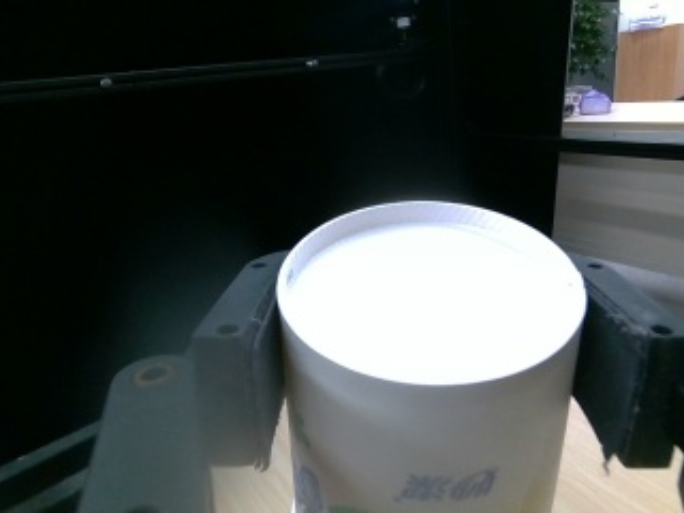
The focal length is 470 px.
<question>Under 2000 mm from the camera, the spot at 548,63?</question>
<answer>yes</answer>
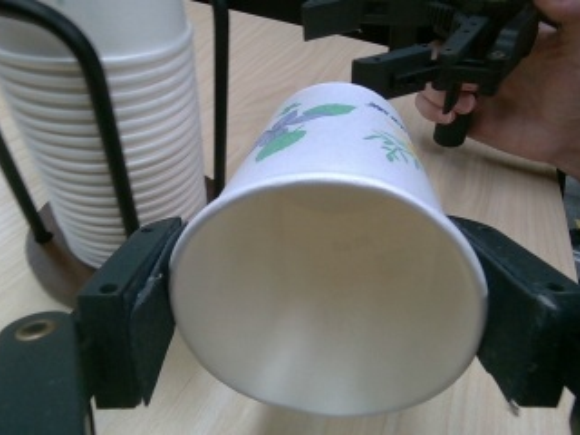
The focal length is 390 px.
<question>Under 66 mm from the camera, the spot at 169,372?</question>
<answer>no</answer>
